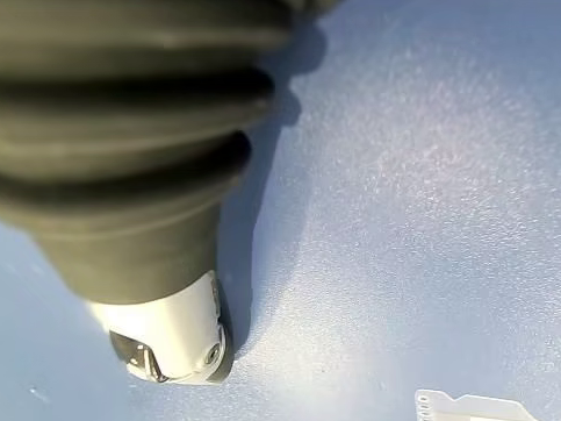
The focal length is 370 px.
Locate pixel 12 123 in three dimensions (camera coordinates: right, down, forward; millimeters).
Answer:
(-70, -22, 101)

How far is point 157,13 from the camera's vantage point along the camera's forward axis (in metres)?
0.096

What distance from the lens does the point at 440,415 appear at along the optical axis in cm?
15.8

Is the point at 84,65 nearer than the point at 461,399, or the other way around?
the point at 84,65

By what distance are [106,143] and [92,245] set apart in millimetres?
46

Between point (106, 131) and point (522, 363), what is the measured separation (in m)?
0.171

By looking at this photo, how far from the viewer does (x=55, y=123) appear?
10.1 centimetres

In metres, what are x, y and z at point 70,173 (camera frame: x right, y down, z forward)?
(-0.064, -0.011, 0.116)

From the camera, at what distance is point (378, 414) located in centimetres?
16.3

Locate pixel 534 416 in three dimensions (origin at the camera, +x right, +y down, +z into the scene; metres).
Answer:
(0.111, 0.090, 0.148)

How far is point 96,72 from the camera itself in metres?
0.099

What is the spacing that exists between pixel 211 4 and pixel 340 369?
14.4cm

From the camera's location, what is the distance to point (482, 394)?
15.1 cm

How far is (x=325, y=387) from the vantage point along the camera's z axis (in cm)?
16.2

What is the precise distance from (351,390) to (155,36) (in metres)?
0.155

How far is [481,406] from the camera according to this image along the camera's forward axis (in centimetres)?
15.3

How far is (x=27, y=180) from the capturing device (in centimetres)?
11.9

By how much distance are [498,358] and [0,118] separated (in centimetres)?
18.7

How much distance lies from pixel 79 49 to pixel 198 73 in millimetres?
31
